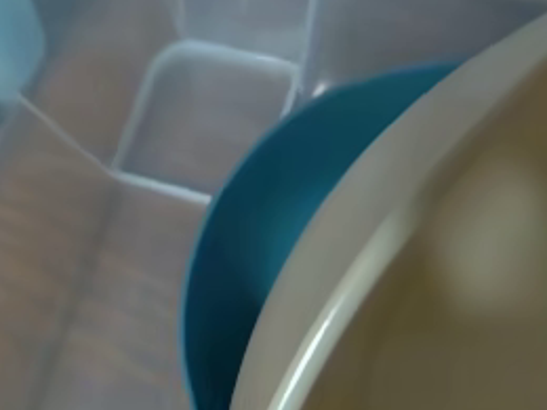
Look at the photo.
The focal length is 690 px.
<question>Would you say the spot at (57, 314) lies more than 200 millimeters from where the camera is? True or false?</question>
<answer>True.</answer>
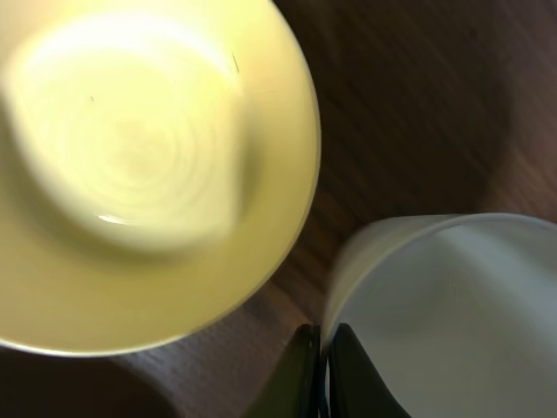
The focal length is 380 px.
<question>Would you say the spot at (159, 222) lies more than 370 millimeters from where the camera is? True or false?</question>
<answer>False.</answer>
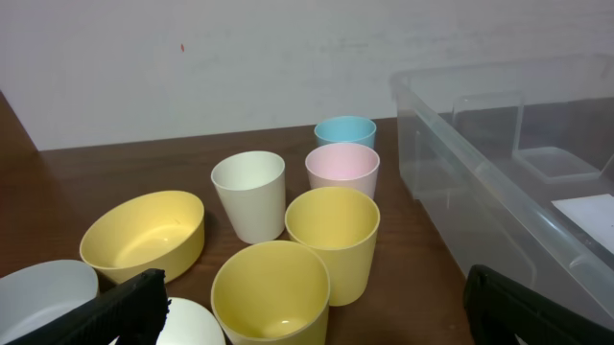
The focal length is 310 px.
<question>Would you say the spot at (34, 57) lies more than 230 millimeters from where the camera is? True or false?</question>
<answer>True.</answer>
